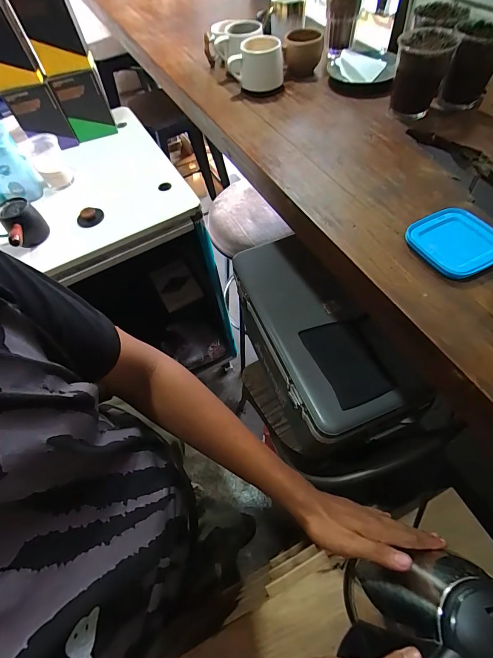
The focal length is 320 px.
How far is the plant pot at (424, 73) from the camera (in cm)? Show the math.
Edge pixels: (434, 26), (397, 117)
Actual span ≈ 16.9 cm
Apparent span = √((434 − 397)² + (117 − 26)²) = 98 px
Distance = focal length × actual span ÷ apparent span = 320 × 16.9 ÷ 98 = 55.2 cm
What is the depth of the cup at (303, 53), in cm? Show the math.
Edge pixels: (303, 27), (303, 78)
Actual span ≈ 10.9 cm
Apparent span = 78 − 27 = 51 px
Distance = focal length × actual span ÷ apparent span = 320 × 10.9 ÷ 51 = 68.4 cm
